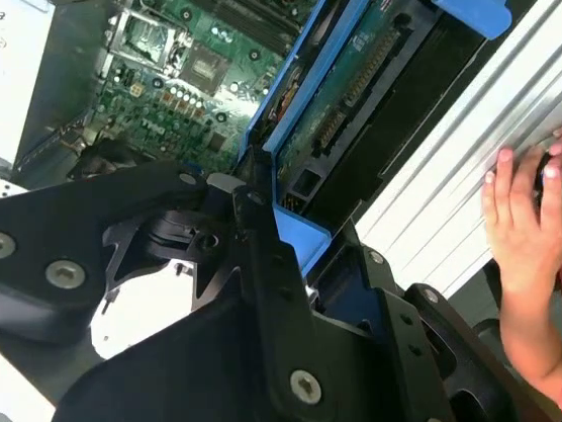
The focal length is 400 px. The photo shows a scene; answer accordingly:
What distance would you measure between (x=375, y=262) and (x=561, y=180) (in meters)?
0.41

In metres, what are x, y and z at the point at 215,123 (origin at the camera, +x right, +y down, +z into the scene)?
(-0.072, -0.096, 0.440)

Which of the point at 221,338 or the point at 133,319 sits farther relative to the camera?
the point at 133,319

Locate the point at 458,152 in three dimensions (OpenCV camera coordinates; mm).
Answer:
(211, -70, 482)

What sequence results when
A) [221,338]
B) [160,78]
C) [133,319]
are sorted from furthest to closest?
[133,319]
[160,78]
[221,338]

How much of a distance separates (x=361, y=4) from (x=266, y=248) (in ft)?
0.30

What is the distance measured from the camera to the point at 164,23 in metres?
0.38

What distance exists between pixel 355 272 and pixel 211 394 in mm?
68

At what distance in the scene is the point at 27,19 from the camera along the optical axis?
0.26 meters

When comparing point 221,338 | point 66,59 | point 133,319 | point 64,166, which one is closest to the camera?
point 221,338

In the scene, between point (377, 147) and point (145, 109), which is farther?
point (145, 109)

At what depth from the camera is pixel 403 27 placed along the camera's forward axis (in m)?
0.10

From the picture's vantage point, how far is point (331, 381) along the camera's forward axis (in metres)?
0.07

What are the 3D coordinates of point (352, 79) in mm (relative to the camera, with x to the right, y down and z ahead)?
(20, -37, 115)

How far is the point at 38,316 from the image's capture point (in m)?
0.06

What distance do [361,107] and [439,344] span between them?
0.220 ft

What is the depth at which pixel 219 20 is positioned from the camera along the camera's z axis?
386 mm

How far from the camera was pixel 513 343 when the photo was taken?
63.2cm

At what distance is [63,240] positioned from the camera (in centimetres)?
7.0

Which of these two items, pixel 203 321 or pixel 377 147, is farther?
pixel 377 147

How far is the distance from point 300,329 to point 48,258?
45 millimetres

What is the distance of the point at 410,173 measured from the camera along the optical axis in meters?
0.49

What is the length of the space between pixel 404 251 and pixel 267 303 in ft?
1.68
